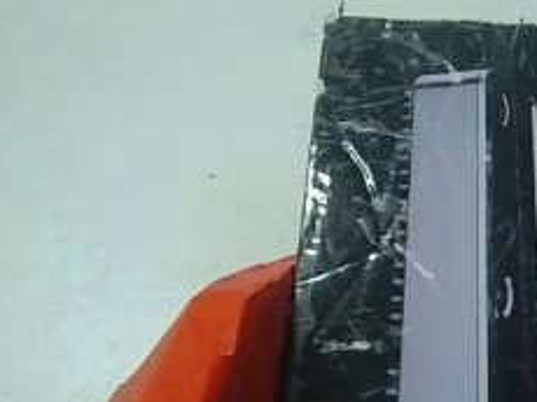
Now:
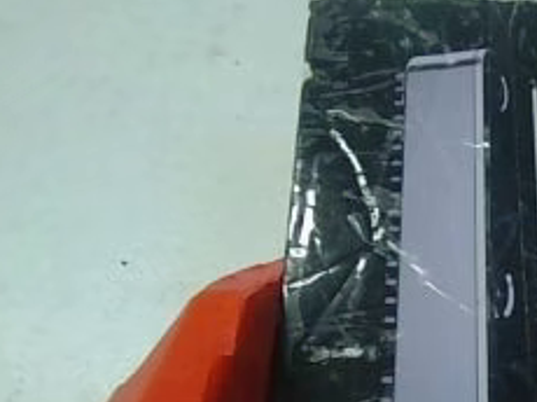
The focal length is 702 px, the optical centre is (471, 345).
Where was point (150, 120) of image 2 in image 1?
[253, 86]
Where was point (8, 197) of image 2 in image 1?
[133, 127]
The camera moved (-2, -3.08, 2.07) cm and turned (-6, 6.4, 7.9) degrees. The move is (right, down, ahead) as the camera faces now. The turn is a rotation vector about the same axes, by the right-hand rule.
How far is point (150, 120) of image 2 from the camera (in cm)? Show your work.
In image 1: (253, 86)
Lens distortion: small
Corrected for the turn = (253, 86) rotated by (6, -6.4, -7.9) degrees = (109, 26)
Parallax in y = 26 - 120 = -94 px
Pixels from centre = 26 - 345 = -319 px
Depth = (focal length * move down - pixels from centre * move ahead) / parallax = (702 * (-3.08) - (-319) * 2.07) / (-94) = (-2162.16 - (-660.33)) / (-94) = -1501.83 / (-94) = 16.0 cm
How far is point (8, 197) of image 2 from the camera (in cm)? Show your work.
In image 1: (133, 127)
Lens distortion: small
Corrected for the turn = (133, 127) rotated by (6, -6.4, -7.9) degrees = (-21, 86)
Parallax in y = 86 - 197 = -111 px
Pixels from centre = 86 - 345 = -259 px
Depth = (focal length * move down - pixels from centre * move ahead) / parallax = (702 * (-3.08) - (-259) * 2.07) / (-111) = (-2162.16 - (-536.13)) / (-111) = -1626.03 / (-111) = 14.6 cm
